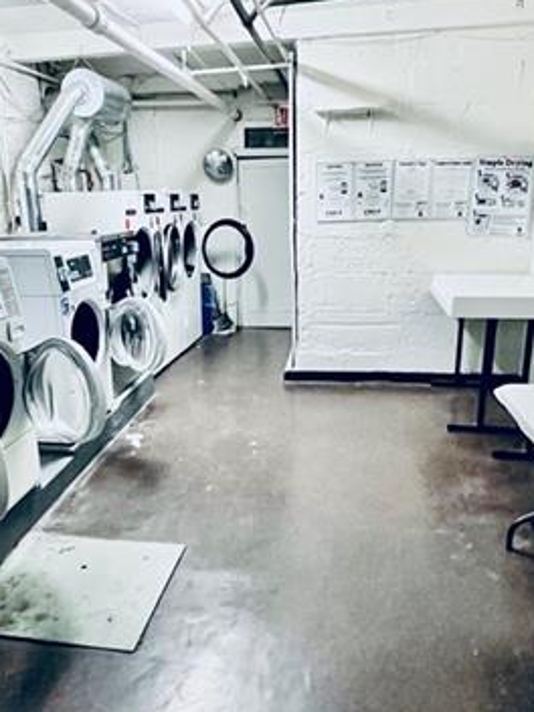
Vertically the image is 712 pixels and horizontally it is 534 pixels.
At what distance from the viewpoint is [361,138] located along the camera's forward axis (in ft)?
15.5

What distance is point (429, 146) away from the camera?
466cm

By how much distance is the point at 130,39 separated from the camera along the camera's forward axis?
3560mm

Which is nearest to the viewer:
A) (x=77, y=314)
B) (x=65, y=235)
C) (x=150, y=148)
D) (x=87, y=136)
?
(x=77, y=314)

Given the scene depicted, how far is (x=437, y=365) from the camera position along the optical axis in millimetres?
5012

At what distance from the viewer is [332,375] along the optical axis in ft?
16.9

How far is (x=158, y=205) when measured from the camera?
17.2 ft

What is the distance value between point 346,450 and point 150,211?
8.31 ft

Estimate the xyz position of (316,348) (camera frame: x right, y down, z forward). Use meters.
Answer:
(0.39, -0.04, 5.11)

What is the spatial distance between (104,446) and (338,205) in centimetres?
256

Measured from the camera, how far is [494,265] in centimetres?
477

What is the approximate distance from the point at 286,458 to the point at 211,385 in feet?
5.37

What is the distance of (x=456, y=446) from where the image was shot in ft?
12.4

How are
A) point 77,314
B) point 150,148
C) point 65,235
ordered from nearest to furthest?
point 77,314 → point 65,235 → point 150,148

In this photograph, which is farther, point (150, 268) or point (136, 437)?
point (150, 268)

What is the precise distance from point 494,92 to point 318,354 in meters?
2.28

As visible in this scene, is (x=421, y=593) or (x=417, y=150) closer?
(x=421, y=593)

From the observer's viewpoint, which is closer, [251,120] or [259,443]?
[259,443]

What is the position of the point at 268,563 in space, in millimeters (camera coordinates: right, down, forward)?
(-2, 883, 2564)

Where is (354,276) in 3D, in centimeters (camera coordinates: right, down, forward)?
(68, -62, 493)

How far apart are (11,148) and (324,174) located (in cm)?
260

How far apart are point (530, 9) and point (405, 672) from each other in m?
4.29

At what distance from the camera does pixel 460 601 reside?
7.64ft
